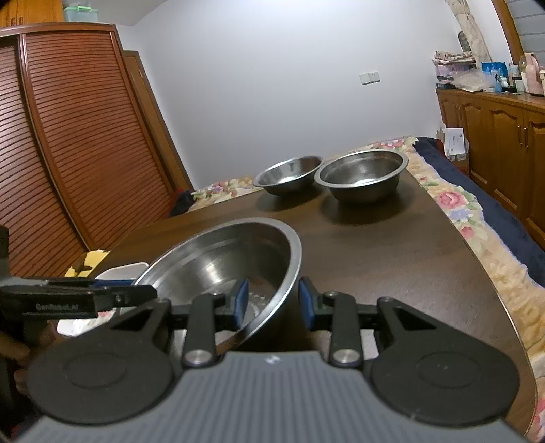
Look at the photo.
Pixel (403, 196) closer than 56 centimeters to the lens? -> Yep.
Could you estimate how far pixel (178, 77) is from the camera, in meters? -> 2.004 meters.
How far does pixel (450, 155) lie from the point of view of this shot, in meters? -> 1.451 meters.
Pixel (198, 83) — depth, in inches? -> 79.1 inches.
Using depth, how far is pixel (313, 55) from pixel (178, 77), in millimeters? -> 1271 millimeters.
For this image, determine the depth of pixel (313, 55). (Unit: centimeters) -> 171.9 centimeters.
